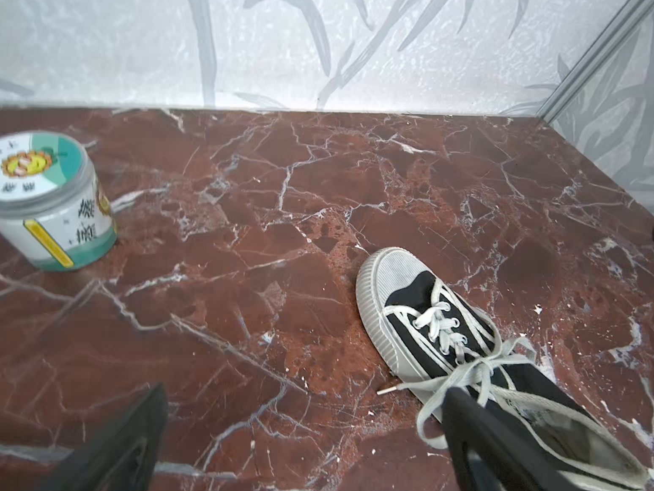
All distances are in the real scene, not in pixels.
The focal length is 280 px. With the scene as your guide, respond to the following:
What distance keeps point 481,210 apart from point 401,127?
204 mm

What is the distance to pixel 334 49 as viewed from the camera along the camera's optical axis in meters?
0.488

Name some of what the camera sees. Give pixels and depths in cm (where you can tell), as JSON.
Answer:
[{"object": "scuffed white toe cap", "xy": [385, 275], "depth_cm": 29.3}, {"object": "white laces", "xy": [469, 376]}]

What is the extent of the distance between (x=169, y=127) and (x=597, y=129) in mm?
896

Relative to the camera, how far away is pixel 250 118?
45.5cm

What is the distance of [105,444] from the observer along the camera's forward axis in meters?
0.066

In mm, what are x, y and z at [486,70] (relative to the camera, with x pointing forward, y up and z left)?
(629, 346, -332)

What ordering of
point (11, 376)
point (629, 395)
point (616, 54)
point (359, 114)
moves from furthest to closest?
point (616, 54) → point (359, 114) → point (629, 395) → point (11, 376)

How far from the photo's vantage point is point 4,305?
221 millimetres

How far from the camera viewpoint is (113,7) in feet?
1.137

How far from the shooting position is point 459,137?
0.578 meters

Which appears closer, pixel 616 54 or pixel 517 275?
pixel 517 275

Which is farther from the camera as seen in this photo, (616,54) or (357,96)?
(616,54)

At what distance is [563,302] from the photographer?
1.287 ft

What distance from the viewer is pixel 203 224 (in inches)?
12.54

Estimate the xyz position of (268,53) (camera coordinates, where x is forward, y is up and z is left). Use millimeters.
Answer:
(453, 292, 97)

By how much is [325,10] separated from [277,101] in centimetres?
15.0

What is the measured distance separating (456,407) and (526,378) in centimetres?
21.8
